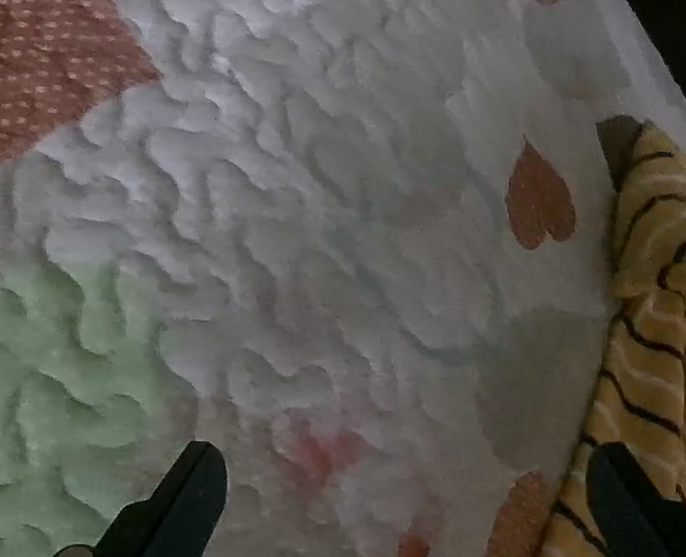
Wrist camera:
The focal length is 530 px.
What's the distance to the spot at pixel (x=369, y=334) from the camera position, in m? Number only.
0.188
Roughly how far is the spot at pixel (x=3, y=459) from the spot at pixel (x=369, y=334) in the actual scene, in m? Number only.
0.127
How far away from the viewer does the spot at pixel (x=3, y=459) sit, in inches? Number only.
4.5
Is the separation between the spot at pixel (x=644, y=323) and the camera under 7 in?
no
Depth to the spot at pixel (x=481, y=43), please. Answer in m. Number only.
0.262
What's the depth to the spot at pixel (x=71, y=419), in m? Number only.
0.126
